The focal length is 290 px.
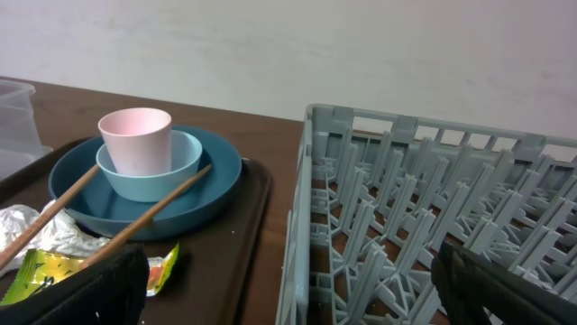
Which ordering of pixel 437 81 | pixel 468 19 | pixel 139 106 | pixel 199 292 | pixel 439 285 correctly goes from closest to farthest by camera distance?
pixel 439 285, pixel 199 292, pixel 468 19, pixel 437 81, pixel 139 106

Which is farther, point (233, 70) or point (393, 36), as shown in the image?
point (233, 70)

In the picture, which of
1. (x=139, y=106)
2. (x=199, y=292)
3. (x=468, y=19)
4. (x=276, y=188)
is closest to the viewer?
(x=199, y=292)

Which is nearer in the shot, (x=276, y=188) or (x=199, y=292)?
(x=199, y=292)

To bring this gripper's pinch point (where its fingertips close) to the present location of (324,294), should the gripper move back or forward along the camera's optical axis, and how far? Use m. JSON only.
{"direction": "forward", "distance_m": 0.157}

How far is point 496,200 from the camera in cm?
41.1

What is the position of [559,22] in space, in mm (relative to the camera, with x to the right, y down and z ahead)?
(447, -227, 475)

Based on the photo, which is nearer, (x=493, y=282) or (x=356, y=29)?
(x=493, y=282)

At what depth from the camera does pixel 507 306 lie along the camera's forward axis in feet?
0.213

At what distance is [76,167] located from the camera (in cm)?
33.4

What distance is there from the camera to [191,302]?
0.814ft

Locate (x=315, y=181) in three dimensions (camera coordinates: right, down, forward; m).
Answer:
(0.042, 0.028, 0.417)

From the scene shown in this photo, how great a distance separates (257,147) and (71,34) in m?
0.452

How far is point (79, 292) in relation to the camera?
0.063m

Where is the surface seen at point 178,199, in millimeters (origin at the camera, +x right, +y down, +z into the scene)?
(-130, 46, 356)

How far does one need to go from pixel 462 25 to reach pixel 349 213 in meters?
0.402

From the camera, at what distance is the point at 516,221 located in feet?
1.243

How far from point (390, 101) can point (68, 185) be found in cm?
52.9

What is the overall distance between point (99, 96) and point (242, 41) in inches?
12.89

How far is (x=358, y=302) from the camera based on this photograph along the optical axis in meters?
0.222

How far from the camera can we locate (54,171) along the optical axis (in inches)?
11.87

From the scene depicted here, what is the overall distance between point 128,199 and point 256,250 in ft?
0.542

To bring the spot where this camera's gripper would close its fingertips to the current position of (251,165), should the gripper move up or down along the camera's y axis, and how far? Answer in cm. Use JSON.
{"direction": "up", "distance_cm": 2.8}

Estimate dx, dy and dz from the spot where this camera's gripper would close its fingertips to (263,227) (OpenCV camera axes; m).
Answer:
(-0.025, 0.042, 0.246)

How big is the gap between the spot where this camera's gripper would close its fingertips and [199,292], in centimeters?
19.7

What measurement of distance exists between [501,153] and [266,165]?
32.7 cm

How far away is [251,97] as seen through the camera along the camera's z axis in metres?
0.602
